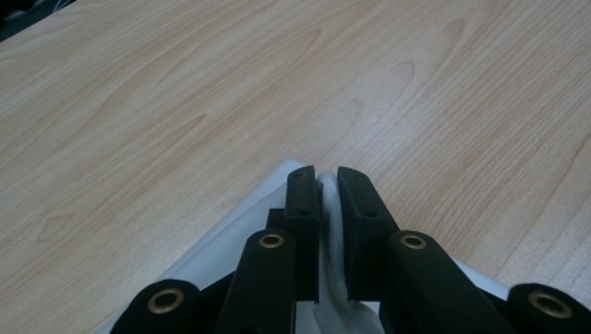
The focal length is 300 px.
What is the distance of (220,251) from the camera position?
0.449ft

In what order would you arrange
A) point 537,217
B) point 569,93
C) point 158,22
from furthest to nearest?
1. point 158,22
2. point 569,93
3. point 537,217

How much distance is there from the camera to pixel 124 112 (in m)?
0.20

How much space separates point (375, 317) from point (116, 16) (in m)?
0.28

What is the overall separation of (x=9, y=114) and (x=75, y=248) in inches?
4.98

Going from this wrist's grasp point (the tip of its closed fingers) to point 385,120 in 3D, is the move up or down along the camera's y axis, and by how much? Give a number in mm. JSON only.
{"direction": "up", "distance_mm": 34}

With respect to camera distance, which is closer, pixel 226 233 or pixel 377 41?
pixel 226 233

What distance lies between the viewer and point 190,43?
21.8cm

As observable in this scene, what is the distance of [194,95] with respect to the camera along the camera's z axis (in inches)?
7.69

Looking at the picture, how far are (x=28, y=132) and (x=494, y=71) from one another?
0.30m

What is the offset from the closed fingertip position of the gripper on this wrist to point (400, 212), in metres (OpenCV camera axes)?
(0.041, 0.014, 0.032)

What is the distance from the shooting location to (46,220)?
0.551 ft

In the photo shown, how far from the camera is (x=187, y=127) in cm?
18.5

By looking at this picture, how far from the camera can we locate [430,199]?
146 mm

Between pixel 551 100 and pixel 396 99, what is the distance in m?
0.08

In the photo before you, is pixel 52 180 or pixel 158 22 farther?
pixel 158 22

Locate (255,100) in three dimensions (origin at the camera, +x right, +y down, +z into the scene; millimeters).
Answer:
(-25, -41, 187)

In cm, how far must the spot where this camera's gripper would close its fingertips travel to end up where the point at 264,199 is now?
4.5

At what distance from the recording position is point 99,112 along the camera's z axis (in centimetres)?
19.9

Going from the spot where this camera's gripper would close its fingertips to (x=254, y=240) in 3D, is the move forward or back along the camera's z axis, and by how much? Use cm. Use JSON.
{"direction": "back", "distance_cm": 4.3}

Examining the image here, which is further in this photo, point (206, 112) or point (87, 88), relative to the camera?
point (87, 88)

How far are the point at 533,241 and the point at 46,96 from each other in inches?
11.97

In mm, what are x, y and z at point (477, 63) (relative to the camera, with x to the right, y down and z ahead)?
(108, -62, 178)

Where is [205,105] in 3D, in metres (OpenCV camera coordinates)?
(-0.057, -0.039, 0.191)

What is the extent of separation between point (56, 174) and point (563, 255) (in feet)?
0.88

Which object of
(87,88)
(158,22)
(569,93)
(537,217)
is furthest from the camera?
(158,22)

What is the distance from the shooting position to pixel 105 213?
0.17 metres
